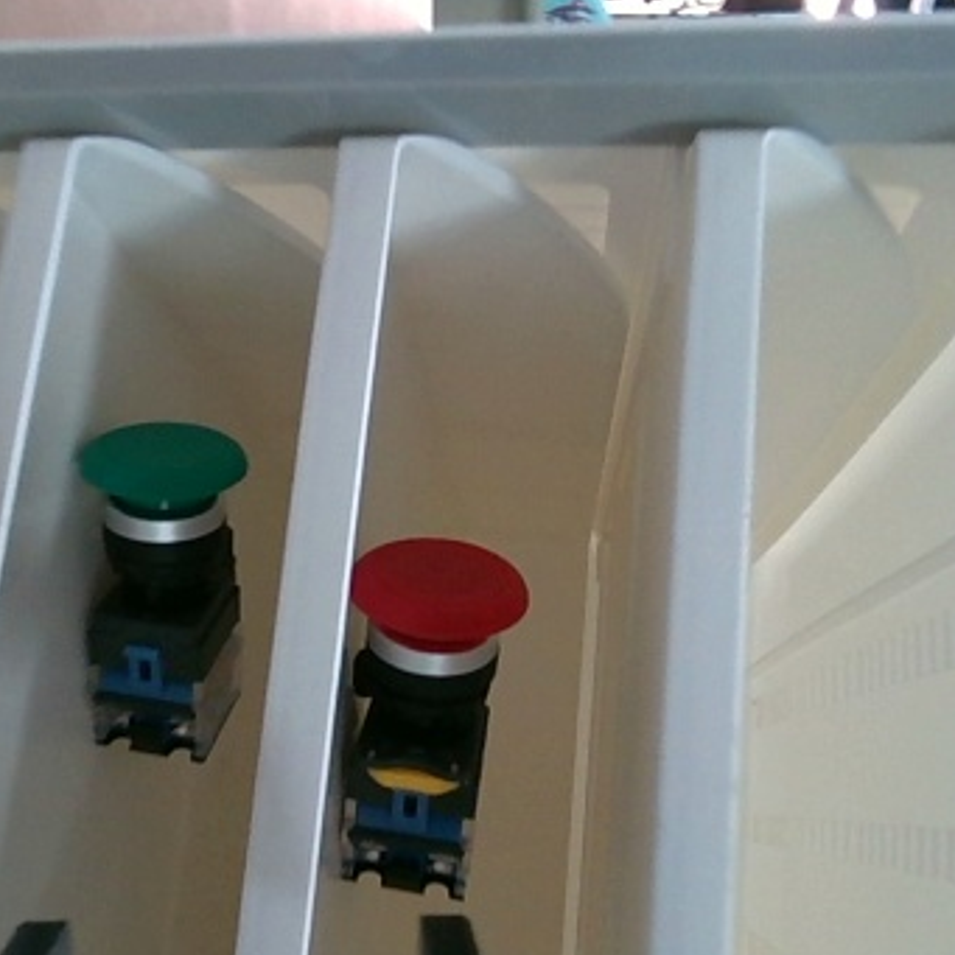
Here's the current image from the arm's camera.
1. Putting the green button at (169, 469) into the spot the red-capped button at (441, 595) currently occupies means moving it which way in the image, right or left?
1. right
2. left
1
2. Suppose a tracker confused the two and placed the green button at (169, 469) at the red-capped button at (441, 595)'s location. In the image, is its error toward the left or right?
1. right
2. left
1
